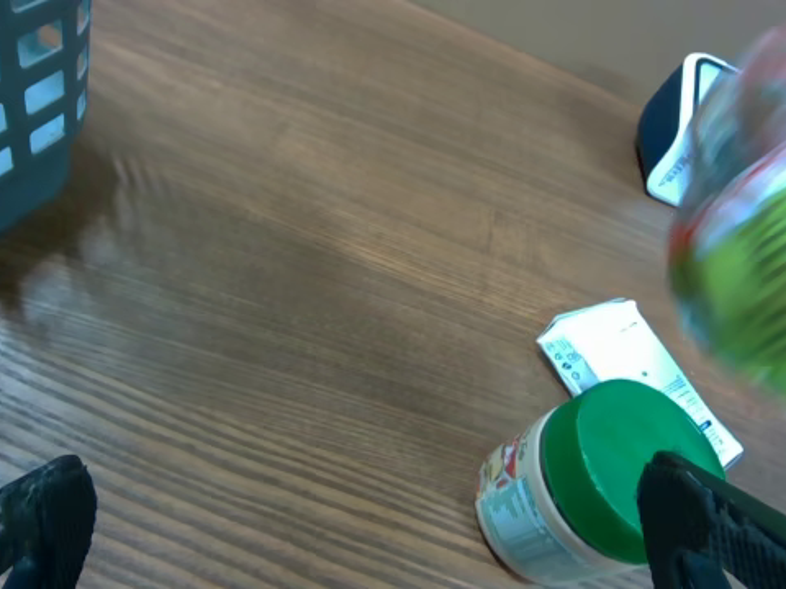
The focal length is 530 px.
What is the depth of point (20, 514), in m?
0.07
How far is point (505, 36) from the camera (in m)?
0.56
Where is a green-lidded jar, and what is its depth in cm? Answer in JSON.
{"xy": [555, 504], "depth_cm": 19.6}
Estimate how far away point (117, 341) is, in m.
0.24
